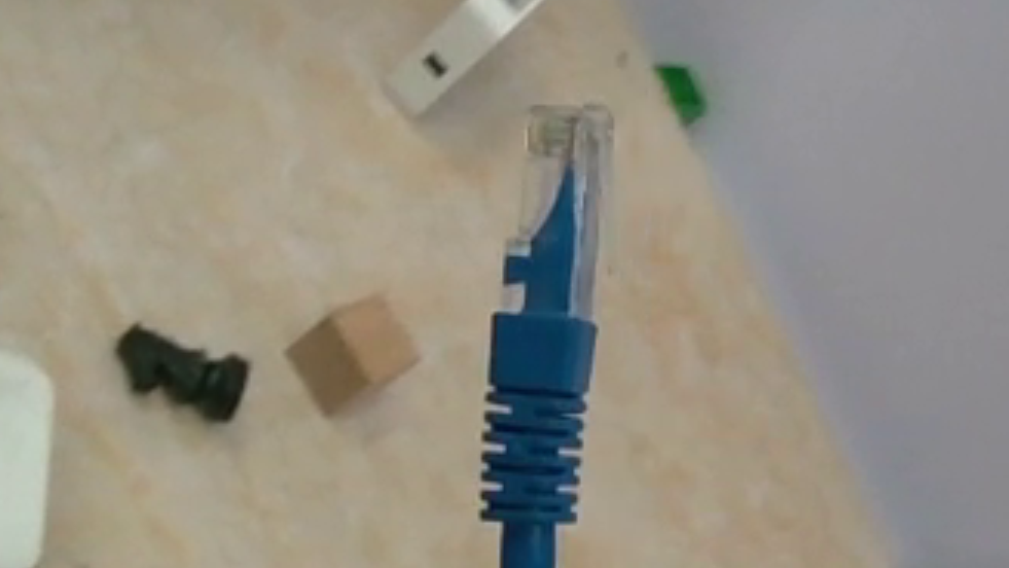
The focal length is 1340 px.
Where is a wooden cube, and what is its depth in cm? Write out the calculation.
Position in the image: (356, 350)
Edges: (306, 382), (400, 322)
Apparent span = sqrt((400 - 306)^2 + (382 - 322)^2) = 112 px
Real span ≈ 4.0 cm
Depth = focal length * real span / apparent span = 1340 * 4.0 / 112 = 47.9 cm
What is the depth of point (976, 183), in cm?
73.5
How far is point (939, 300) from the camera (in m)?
0.76
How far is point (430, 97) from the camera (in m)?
0.60
